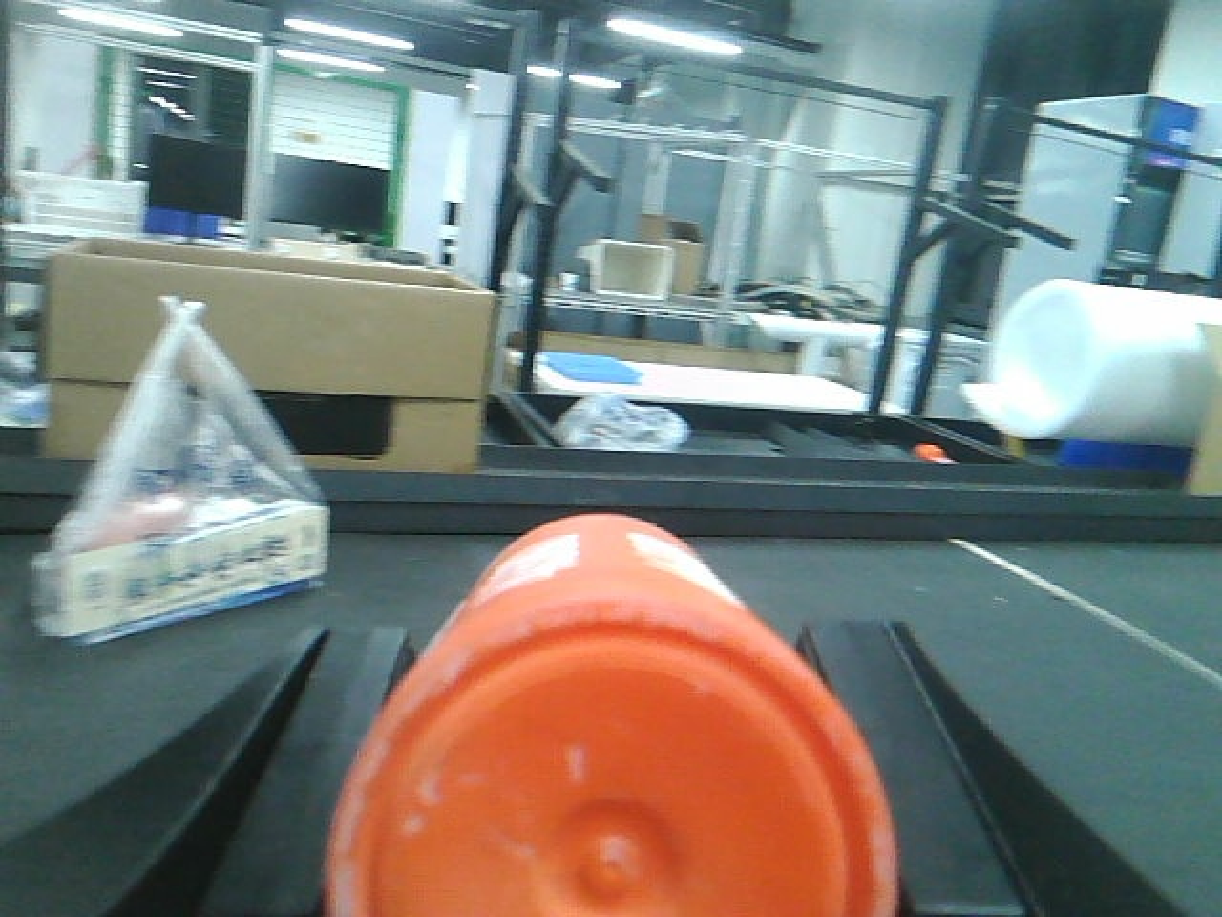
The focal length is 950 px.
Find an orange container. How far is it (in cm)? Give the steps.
Position in the image: (613, 746)
Edges: (379, 715), (848, 715)
Size in the image = 848 - 379 = 469 px
Actual size ≈ 4.0 cm
Depth = focal length * actual size / size in the image = 950 * 4.0 / 469 = 8.1 cm
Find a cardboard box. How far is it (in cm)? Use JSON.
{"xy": [268, 356], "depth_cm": 97.1}
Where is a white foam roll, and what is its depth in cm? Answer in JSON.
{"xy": [1096, 363], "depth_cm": 179.5}
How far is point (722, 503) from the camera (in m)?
1.169
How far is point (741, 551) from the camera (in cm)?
116.9
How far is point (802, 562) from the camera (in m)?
1.159
